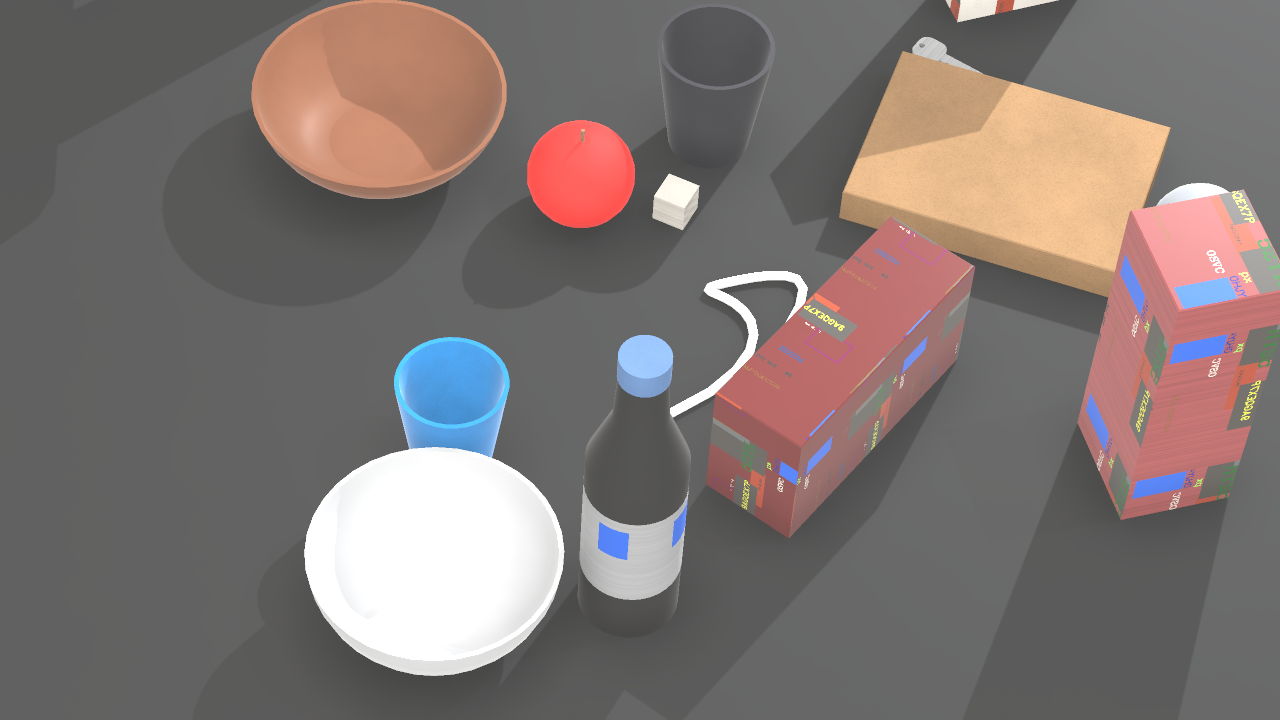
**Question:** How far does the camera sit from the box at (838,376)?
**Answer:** approx. 1.96 metres

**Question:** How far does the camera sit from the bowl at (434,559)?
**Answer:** approx. 1.97 metres

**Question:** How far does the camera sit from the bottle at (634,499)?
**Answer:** approx. 1.84 metres

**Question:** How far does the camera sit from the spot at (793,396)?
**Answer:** approx. 1.95 metres

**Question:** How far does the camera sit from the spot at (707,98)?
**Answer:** approx. 2.11 metres

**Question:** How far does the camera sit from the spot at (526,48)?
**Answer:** approx. 2.24 metres

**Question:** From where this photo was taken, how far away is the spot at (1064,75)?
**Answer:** approx. 2.25 metres

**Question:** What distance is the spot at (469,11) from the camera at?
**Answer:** approx. 2.26 metres

